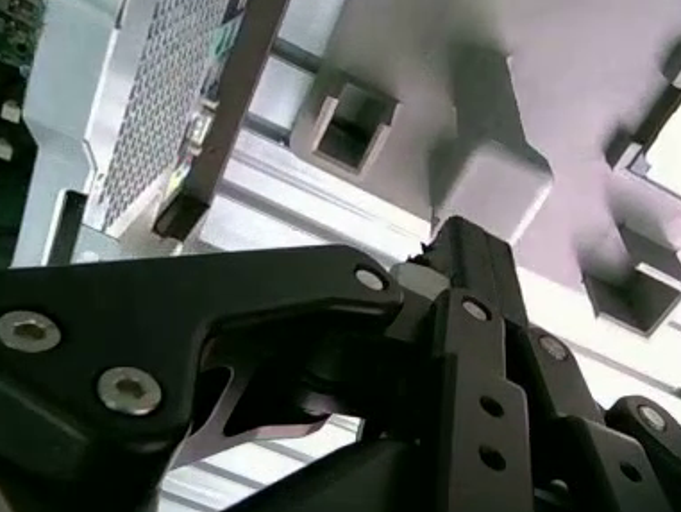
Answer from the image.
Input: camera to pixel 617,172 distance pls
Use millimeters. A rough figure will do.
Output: 332
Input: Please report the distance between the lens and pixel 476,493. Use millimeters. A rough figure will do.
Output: 75
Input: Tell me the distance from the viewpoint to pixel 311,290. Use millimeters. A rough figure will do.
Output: 109
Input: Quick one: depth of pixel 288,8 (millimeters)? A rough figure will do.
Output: 336
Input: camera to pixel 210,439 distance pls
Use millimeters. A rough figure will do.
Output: 101
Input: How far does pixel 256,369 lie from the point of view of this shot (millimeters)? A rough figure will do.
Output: 107
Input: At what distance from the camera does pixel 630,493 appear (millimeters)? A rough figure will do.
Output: 86
